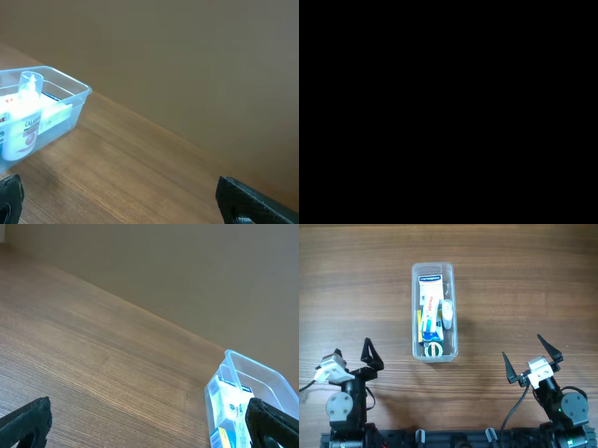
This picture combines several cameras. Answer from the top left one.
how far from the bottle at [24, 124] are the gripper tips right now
Distance from the claw tips to the bottle at [24, 124] is estimated at 233 mm.
